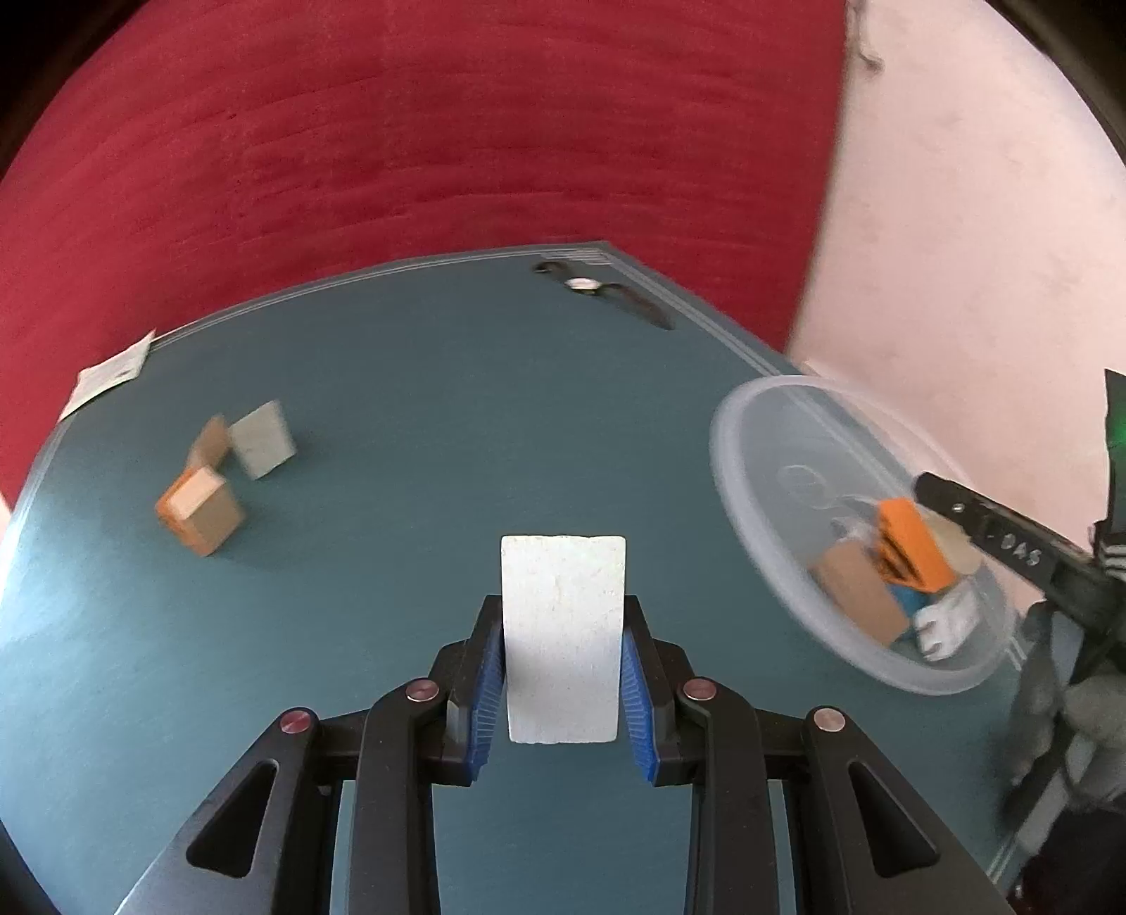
The breadth of the white block at (x=561, y=585) is about 2.9 centimeters.
From where the picture was taken, the white block at (x=561, y=585) is about 10.2 centimeters away.
